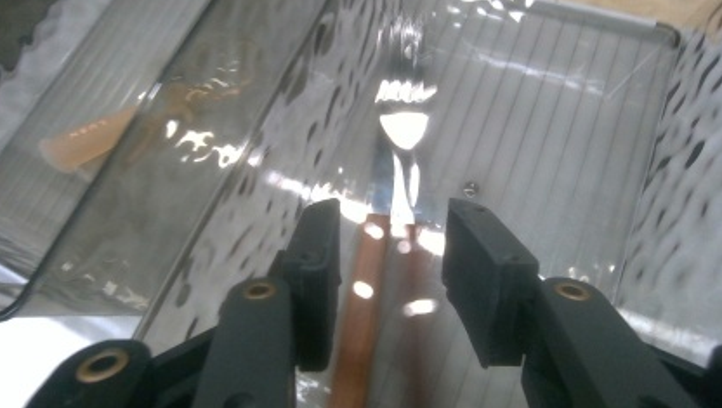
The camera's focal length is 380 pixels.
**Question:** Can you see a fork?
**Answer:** yes

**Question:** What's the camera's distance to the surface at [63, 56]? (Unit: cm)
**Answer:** 24.0

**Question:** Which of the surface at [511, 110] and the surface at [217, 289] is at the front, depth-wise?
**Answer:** surface at [217, 289]

